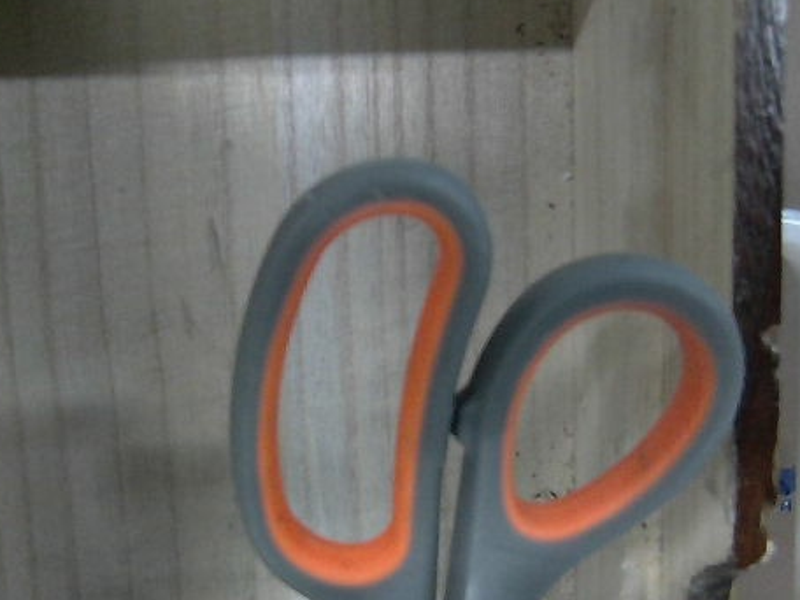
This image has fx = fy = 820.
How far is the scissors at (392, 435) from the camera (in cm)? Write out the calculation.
True size ≈ 7.2 cm
Edge pixels: (242, 330), (574, 562)
Size in the image = √((574 - 242)² + (562 - 330)²) = 405 px
Distance = focal length × true size / size in the image = 820 × 7.2 / 405 = 14.6 cm
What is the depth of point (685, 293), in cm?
12.6
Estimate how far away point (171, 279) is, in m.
0.210
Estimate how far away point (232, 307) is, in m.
0.211
